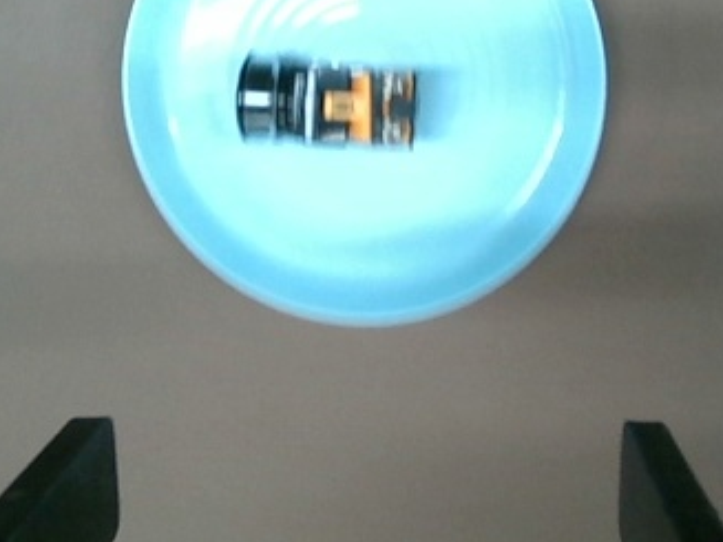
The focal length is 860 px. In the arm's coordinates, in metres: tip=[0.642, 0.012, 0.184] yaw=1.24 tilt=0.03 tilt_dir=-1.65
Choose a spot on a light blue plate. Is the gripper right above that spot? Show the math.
Light blue plate: at (372, 268)
Spot straight below the gripper: (411, 254)
Gap right in the image: about -0.016 m
Gap up in the image: about -0.006 m
Image right, in the arm's axes = (cos(yaw), sin(yaw)) = (cos(1.24), sin(1.24)) = (0.325, 0.946)
Image up, in the arm's axes = (-sin(yaw), cos(yaw)) = (-0.946, 0.325)
Move = gap right * image right + gap up * image up = -0.016 * (0.325, 0.946) + (-0.006) * (-0.946, 0.325) = (0.000, -0.017) m
Target = tip + move = (0.642, 0.012) + (0.000, -0.017) = (0.642, -0.005) m
Distance to move = sqrt(0.000^2 + (-0.017)^2) = 0.017 m
Lined up (within 0.02 m)? 0.017 < 0.02, so yes
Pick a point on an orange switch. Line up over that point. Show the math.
Orange switch: at (339, 102)
Spot straight below the gripper: (411, 254)
Gap right in the image: about -0.024 m
Gap up in the image: about 0.063 m
Image right, in the arm's axes = (cos(yaw), sin(yaw)) = (cos(1.24), sin(1.24)) = (0.325, 0.946)
Image up, in the arm's axes = (-sin(yaw), cos(yaw)) = (-0.946, 0.325)
Move = gap right * image right + gap up * image up = -0.024 * (0.325, 0.946) + 0.063 * (-0.946, 0.325) = (-0.067, -0.002) m
Target = tip + move = (0.642, 0.012) + (-0.067, -0.002) = (0.575, 0.010) m
Distance to move = sqrt((-0.067)^2 + (-0.002)^2) = 0.067 m
Lined up already (within 0.02 m)? 0.067 >= 0.02, so no
